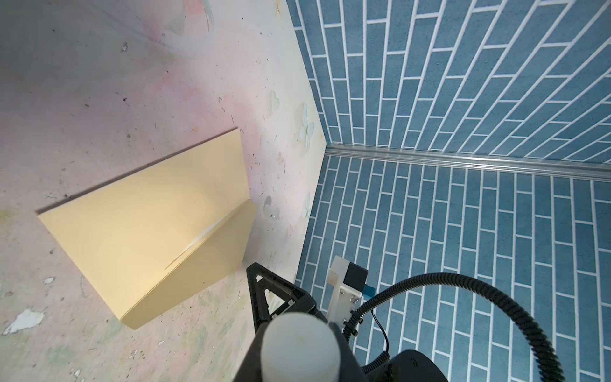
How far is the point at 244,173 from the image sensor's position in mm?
340

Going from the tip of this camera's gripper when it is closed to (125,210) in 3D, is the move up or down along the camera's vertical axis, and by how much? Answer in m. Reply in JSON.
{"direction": "up", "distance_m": 0.050}

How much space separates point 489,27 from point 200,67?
466mm

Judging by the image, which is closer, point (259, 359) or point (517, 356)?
point (259, 359)

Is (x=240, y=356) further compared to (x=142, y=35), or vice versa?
(x=240, y=356)

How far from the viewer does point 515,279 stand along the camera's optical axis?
0.58 meters

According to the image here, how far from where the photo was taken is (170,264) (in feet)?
0.78

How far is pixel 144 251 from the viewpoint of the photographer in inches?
8.22

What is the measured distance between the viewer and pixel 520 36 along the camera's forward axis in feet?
1.18

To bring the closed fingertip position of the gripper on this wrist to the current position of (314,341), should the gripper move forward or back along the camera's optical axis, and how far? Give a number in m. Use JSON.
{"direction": "back", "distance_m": 0.031}

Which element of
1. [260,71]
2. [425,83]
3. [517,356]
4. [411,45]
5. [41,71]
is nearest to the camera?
[41,71]

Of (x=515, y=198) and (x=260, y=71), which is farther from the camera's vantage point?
(x=515, y=198)

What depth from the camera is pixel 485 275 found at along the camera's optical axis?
60.1cm

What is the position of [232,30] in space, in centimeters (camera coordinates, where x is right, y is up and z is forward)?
(-8.3, 21.1, 27.1)

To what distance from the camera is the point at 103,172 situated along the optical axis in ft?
0.55

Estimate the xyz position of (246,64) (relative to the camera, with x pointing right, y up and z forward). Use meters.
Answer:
(-0.073, 0.192, 0.305)

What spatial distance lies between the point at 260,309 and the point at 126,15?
26.9 centimetres

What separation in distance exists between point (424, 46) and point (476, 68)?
115 mm

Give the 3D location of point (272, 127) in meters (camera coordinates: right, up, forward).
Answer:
(-0.047, 0.141, 0.400)

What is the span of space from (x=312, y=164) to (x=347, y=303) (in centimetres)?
45.2

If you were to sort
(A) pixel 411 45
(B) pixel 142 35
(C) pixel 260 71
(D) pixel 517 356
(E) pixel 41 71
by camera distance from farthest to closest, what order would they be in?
1. (D) pixel 517 356
2. (A) pixel 411 45
3. (C) pixel 260 71
4. (B) pixel 142 35
5. (E) pixel 41 71

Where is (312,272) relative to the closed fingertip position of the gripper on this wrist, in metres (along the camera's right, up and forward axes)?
(0.052, -0.154, 0.649)

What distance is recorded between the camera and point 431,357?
0.59 meters

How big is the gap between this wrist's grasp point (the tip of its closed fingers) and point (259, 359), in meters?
0.03

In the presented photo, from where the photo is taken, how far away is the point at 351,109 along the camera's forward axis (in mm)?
620

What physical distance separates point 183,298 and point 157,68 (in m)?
0.23

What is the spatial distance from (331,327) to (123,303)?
8.30 inches
